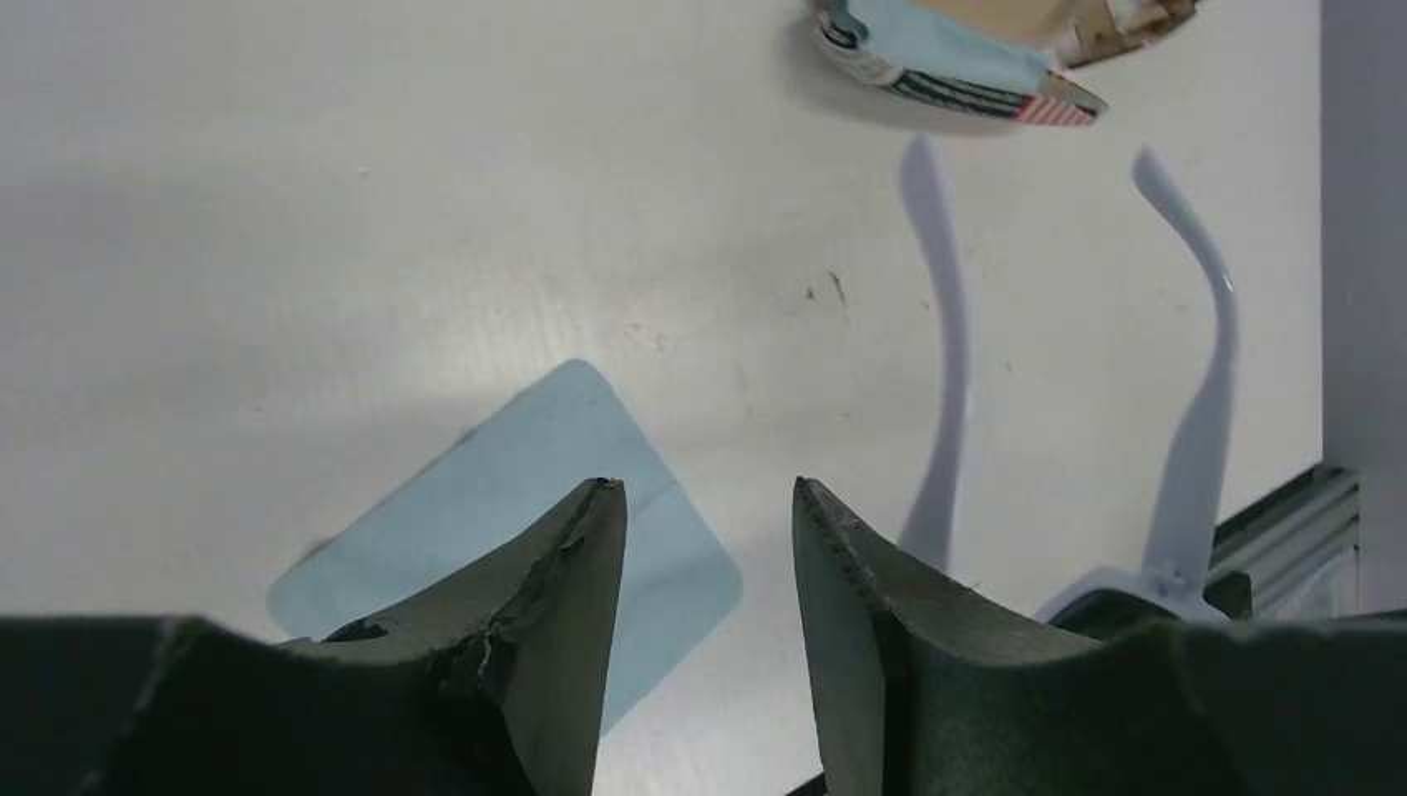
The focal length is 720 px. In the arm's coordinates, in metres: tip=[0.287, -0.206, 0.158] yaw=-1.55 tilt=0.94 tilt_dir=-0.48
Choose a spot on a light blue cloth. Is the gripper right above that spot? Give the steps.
Light blue cloth: pixel (564, 438)
Spot straight below the gripper: (504, 426)
Offset right in the picture: about 0.023 m
Offset up in the picture: about -0.005 m
Picture right, in the arm's axes = (cos(yaw), sin(yaw)) = (cos(-1.55), sin(-1.55)) = (0.021, -1.000)
Picture up, in the arm's axes = (-sin(yaw), cos(yaw)) = (1.000, 0.021)
Move = offset right * picture right + offset up * picture up = 0.023 * (0.021, -1.000) + (-0.005) * (1.000, 0.021) = (-0.005, -0.023) m
Target = tip + move = (0.287, -0.206) + (-0.005, -0.023) = (0.282, -0.229) m
Length of the move = sqrt((-0.005)^2 + (-0.023)^2) = 0.024 m
Lined up (within 0.02 m)? 0.024 >= 0.02, so no
